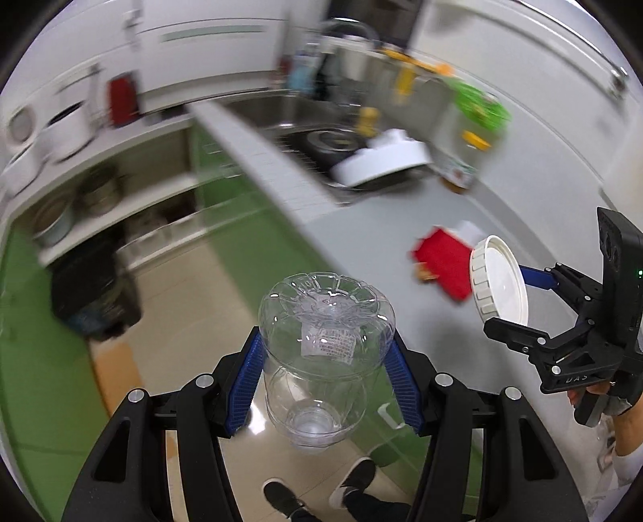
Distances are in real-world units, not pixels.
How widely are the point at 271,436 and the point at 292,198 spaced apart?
937 millimetres

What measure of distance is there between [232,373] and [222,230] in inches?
38.49

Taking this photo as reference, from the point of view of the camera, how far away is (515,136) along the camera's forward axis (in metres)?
0.43

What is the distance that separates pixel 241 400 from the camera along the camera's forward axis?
3.01 inches

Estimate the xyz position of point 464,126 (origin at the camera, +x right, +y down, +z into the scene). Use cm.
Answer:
(40.7, -42.2, 54.3)

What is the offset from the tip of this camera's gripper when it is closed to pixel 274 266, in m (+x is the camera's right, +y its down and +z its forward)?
(-0.124, -0.047, 0.472)

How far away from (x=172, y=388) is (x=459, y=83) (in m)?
1.51

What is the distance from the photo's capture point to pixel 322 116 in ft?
2.71

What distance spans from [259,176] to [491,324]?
46.1 centimetres

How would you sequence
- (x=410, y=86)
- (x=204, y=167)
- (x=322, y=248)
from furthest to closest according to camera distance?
1. (x=204, y=167)
2. (x=410, y=86)
3. (x=322, y=248)

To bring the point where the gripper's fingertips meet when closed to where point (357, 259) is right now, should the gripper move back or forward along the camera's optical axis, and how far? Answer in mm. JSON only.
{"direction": "forward", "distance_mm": 248}

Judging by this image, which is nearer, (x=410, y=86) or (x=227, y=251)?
(x=410, y=86)

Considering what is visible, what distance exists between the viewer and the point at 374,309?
113mm

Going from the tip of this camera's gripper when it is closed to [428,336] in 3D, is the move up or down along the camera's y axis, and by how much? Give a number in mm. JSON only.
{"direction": "down", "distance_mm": 59}

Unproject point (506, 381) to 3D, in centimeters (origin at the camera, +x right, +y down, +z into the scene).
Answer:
(30.5, 18.5, 30.0)

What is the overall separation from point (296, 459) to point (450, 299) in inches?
36.17

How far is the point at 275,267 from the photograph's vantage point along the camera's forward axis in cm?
59.4

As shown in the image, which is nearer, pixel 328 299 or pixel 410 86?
pixel 328 299

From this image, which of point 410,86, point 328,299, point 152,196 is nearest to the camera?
point 328,299

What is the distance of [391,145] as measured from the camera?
0.42m

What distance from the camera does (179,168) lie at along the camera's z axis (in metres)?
1.06

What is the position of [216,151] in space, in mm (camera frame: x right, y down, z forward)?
(-308, -341, 593)

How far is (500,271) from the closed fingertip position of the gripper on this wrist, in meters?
0.17

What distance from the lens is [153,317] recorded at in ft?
3.35

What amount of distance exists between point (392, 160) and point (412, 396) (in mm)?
449

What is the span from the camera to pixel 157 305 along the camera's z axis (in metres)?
1.06

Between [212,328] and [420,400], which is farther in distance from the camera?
[212,328]
